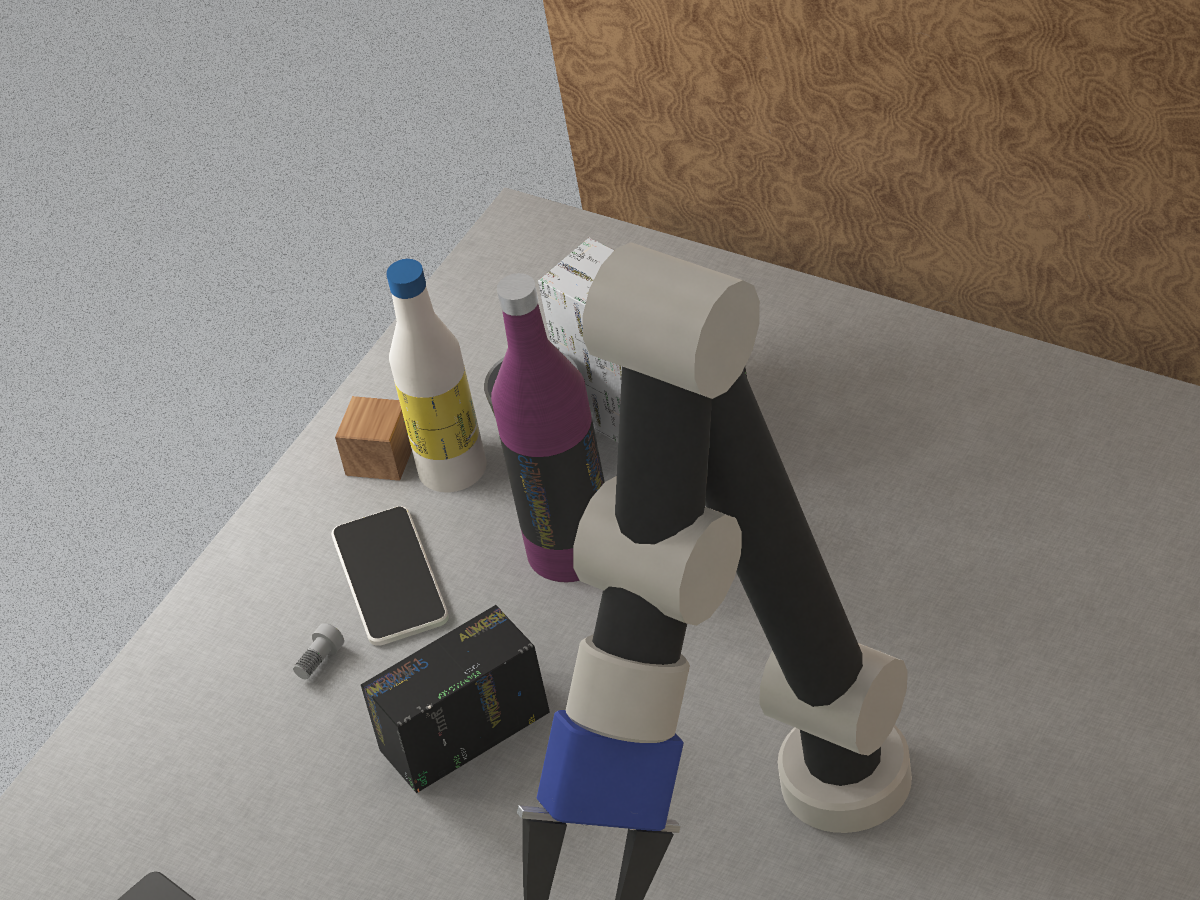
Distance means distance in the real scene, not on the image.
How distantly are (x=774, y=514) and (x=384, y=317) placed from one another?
1.795 meters

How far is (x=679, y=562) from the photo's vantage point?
2.162 metres

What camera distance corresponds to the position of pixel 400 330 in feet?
9.049

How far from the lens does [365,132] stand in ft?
13.933

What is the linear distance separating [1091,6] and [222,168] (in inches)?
67.27

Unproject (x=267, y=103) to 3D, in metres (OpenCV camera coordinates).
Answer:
(-0.429, -0.447, 4.315)

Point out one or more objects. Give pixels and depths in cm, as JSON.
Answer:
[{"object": "cube", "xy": [373, 439], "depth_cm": 285.4}, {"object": "bottle", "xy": [432, 387], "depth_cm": 277.9}]

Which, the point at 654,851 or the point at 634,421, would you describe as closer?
the point at 634,421

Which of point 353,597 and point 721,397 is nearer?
point 721,397

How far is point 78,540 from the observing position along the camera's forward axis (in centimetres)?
380.8

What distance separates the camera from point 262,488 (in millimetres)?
2902

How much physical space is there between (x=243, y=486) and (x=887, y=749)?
1.430m

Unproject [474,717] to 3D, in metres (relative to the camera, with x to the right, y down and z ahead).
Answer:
(-0.099, 0.210, 2.628)

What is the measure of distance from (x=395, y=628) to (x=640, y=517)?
631 millimetres

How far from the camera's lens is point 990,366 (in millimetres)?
2883

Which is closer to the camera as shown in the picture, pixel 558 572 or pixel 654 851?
pixel 654 851

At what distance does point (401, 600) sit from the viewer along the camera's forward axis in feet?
9.107

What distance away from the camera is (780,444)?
2.853 m
